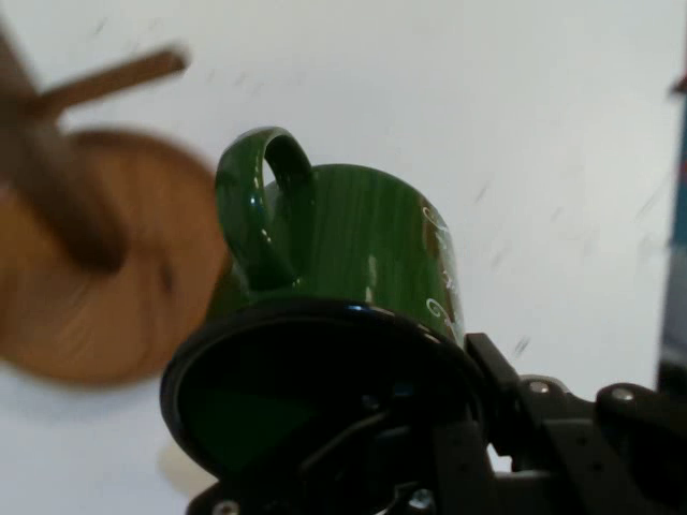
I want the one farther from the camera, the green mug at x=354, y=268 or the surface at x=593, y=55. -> surface at x=593, y=55
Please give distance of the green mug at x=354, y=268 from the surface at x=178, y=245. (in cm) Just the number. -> 23.3
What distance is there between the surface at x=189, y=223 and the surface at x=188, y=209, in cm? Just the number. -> 0.9
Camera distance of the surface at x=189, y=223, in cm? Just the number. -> 36.5
